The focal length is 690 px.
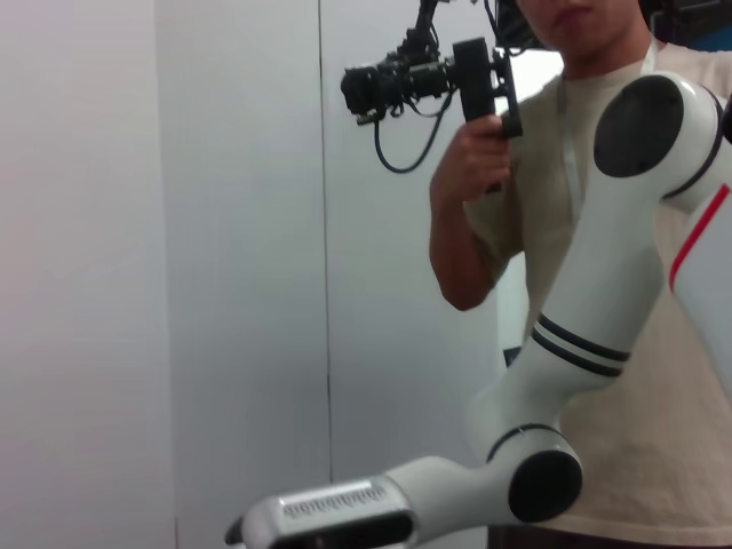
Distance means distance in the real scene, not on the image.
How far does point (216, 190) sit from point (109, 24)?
65.2 cm

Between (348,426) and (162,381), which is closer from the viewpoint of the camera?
(162,381)

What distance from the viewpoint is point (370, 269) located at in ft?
4.87

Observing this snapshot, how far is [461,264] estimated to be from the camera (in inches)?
38.48

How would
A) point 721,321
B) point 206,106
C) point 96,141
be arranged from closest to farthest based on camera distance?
1. point 721,321
2. point 96,141
3. point 206,106

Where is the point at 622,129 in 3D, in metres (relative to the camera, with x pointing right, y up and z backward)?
(0.186, 0.104, -0.495)

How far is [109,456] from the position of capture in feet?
2.53

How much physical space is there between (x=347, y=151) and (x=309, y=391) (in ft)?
1.68

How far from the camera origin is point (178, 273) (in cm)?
139.0

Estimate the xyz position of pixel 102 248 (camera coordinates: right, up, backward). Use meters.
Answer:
(-0.278, 0.032, -0.762)

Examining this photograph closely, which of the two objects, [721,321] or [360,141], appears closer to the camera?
[721,321]

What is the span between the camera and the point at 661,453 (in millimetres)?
807

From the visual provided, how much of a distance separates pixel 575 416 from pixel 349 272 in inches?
27.05

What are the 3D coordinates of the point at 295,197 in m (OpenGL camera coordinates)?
(-0.130, 0.167, -1.442)

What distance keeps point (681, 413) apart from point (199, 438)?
3.056ft

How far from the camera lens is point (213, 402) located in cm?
141.1

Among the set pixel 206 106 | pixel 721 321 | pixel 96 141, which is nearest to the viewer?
pixel 721 321

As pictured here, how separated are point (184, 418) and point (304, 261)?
397 millimetres

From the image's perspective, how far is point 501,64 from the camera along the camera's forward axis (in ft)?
2.74

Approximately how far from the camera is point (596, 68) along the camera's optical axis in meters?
0.88

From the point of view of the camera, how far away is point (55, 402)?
0.75 meters

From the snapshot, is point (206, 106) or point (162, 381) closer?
point (162, 381)

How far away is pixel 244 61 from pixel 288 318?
1.739 ft
